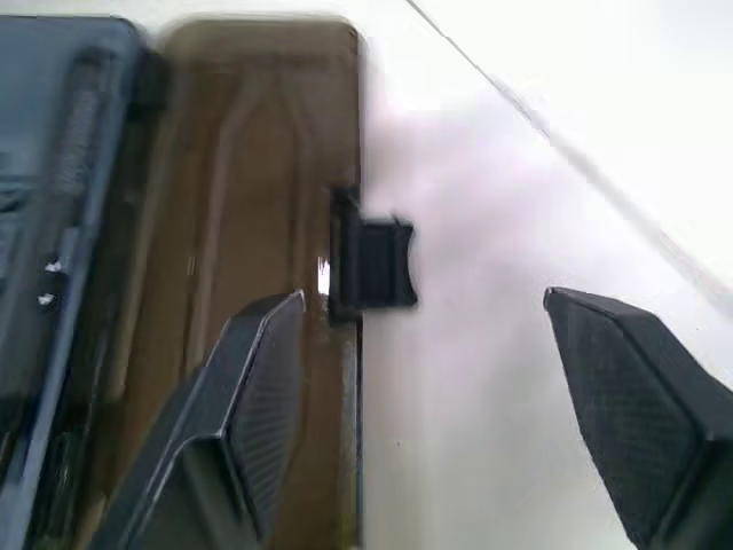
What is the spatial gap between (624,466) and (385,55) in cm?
18.6

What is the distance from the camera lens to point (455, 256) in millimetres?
161

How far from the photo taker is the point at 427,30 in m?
0.209

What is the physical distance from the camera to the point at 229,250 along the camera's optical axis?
0.499 ft

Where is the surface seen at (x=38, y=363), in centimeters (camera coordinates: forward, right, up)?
(13.4, -9.7, -2.7)

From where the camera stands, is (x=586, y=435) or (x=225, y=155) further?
(x=225, y=155)

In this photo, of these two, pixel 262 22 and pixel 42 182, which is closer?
pixel 42 182

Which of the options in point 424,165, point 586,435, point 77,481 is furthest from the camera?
point 424,165

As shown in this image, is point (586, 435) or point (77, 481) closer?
point (586, 435)

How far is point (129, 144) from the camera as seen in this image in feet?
0.554

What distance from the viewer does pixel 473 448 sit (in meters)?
0.132

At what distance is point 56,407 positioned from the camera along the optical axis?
0.132m

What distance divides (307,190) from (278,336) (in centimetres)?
9.7

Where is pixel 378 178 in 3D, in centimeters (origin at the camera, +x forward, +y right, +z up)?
(17.3, 0.7, 3.7)

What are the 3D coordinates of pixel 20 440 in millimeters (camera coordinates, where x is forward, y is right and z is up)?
(128, -97, -47)

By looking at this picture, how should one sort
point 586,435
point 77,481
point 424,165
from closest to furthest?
point 586,435 → point 77,481 → point 424,165

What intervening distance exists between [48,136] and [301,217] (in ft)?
0.313

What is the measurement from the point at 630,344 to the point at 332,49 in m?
0.177

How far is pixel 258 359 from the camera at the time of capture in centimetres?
7.0

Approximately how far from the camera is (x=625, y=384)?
7.0cm

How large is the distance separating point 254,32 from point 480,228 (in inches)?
5.15

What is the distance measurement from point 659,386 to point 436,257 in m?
0.101

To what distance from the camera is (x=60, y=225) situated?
0.488 ft
